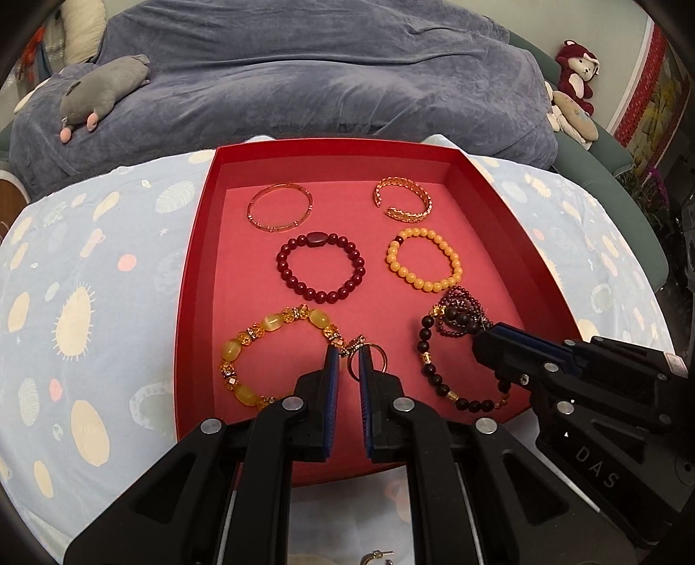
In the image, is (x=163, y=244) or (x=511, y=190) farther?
(x=511, y=190)

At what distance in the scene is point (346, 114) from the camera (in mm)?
641

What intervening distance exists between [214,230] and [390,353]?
0.156 metres

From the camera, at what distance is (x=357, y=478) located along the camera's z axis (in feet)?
0.390

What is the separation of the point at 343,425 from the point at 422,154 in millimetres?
249

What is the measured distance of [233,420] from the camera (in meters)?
0.125

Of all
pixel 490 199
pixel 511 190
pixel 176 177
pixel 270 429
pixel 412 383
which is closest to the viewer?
pixel 270 429

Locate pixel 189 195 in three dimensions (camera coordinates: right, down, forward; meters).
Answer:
(-0.156, -0.085, 0.221)

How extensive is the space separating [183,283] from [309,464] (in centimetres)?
11.6

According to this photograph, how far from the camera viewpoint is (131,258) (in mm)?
171

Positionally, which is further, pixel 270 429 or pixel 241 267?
pixel 241 267

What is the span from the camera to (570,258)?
26.0 cm

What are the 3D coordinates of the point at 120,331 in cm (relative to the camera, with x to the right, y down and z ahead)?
(-16.3, 3.5, 13.8)

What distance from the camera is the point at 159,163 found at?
0.819 feet

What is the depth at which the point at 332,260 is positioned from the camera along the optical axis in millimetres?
199

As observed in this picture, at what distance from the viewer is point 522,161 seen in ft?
2.744

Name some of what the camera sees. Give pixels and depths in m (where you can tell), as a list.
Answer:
- red tray (200,244): 0.148 m
- gold ring (375,357)

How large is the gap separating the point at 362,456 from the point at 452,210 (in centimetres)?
23.6
